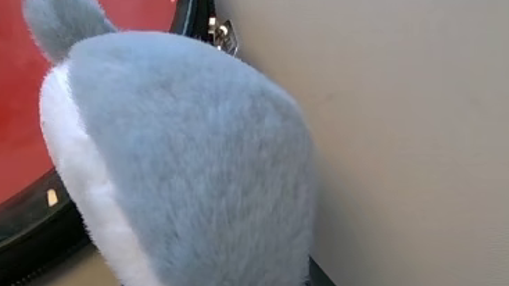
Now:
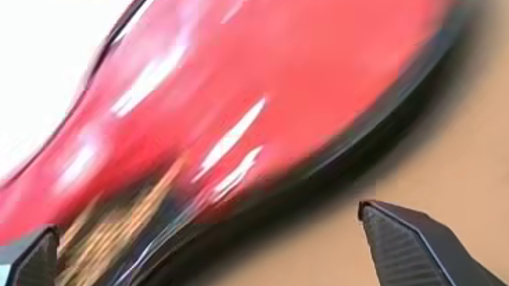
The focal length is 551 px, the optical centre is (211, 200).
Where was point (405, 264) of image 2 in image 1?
on the gripper
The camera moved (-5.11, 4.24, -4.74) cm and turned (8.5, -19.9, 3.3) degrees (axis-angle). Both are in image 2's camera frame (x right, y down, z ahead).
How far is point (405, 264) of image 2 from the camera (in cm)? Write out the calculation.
Match in image 1: it moves with the camera, so can't triangulate
Depth by eye ≈ 10.9 cm
